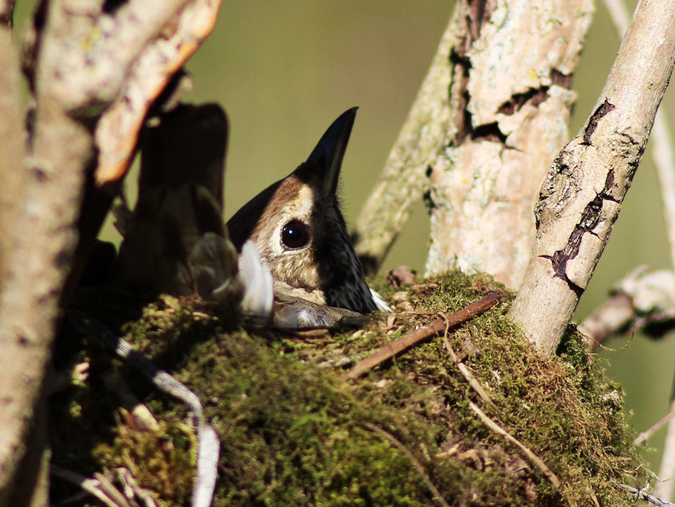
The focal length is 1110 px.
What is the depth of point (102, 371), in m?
0.219
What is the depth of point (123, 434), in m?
0.213
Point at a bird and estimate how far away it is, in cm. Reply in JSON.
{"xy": [306, 240], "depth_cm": 31.7}
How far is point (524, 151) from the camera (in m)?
0.300
